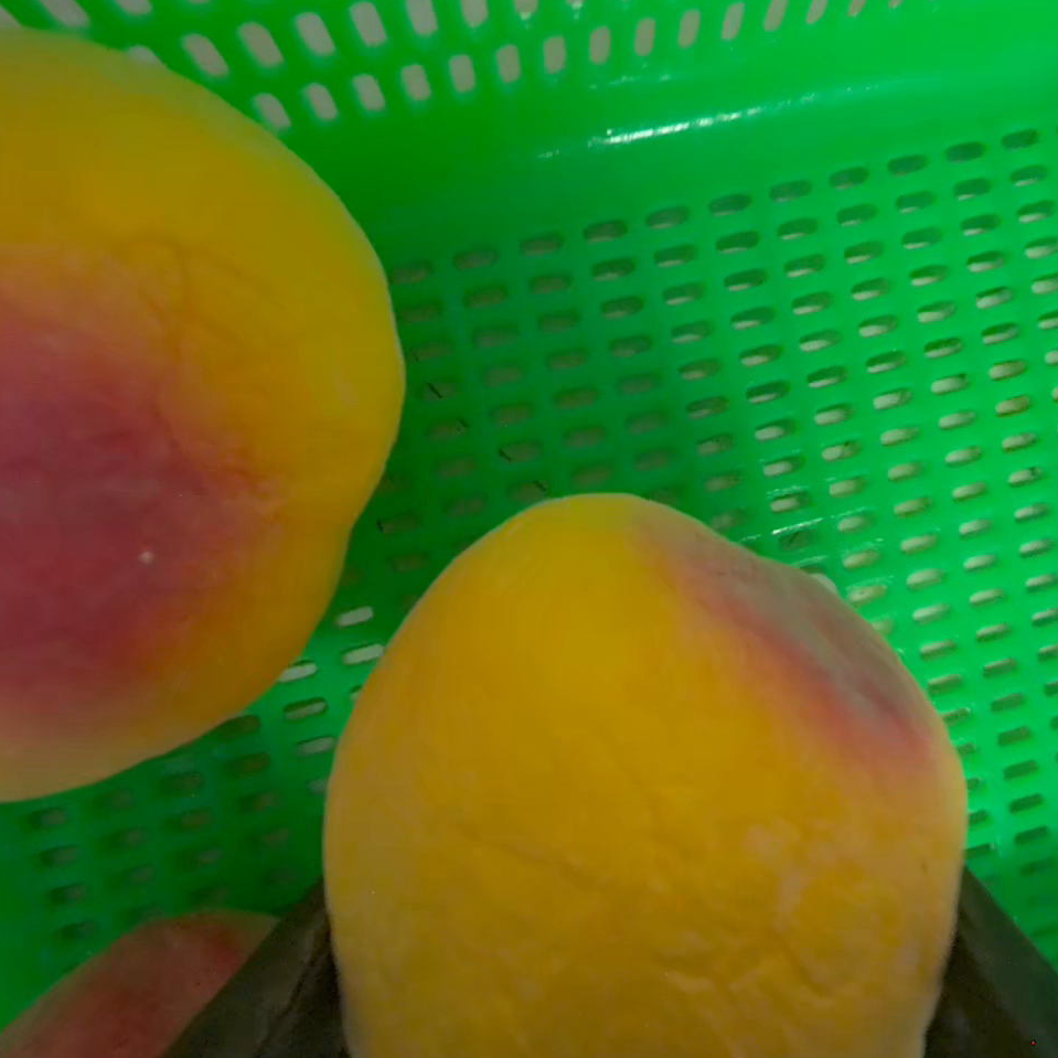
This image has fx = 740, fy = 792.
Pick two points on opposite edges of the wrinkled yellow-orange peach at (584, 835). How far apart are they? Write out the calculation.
Real size ~ 6.4 cm
Edge pixels: (324, 835), (965, 835)
Size in pixels = 965 - 324 = 641 px
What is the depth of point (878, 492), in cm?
14.0
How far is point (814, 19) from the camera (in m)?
0.116
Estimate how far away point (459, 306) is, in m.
0.129
